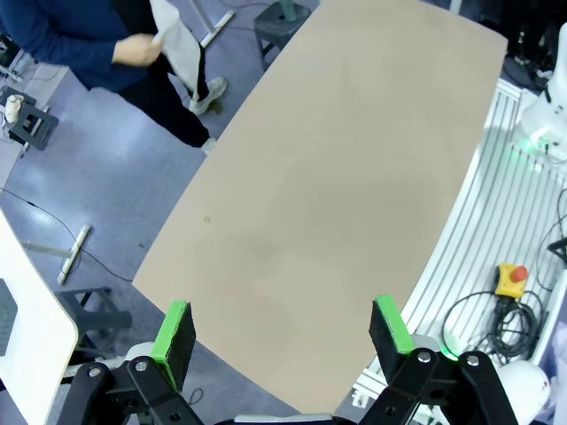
Please tell me the depth of the spot at pixel 290,280 as seen from the camera. Give it in meters.
=> 0.701 metres.
Checking: how far is the spot at pixel 38,266 from my camera right now (meters)?
=> 2.040 metres.
Work out how far the spot at pixel 177,228 is from the spot at pixel 269,59. Give it in meters.
=> 1.555 metres.
please estimate depth for the spot at pixel 195,243
Give it in meters.
=> 0.772 metres.
For the log: distance between the spot at pixel 290,280 and the spot at pixel 195,243 (meters)?
=> 0.253 metres.
So how far away from us is the spot at pixel 131,37 in this picture (meters)?
=> 0.813 metres.
Need the farther of the spot at pixel 500,194 and the spot at pixel 269,59 from the camera.
=> The spot at pixel 269,59.
So how far away from us is the spot at pixel 177,228 in this picture (meters)?
=> 0.793 metres.
